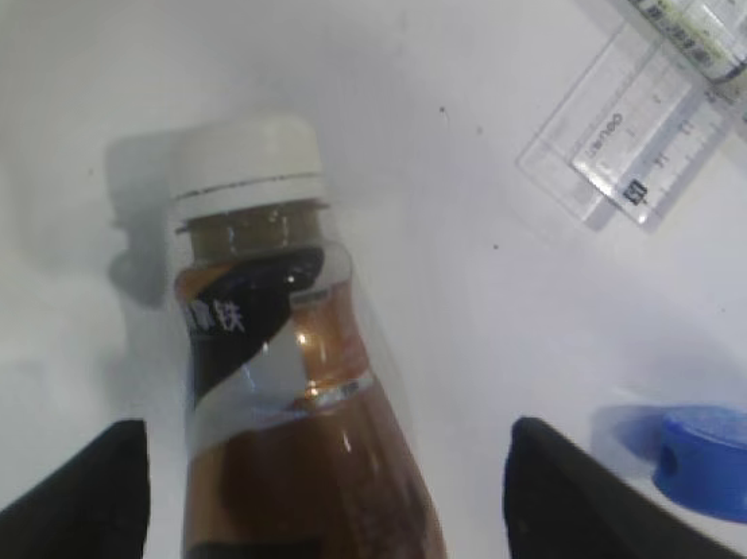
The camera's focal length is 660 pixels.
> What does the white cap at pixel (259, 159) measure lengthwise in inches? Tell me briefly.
About 1.2 inches.
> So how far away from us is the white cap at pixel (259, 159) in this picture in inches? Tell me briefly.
Close to 5.0 inches.
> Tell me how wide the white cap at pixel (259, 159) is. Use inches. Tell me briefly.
0.7 inches or so.
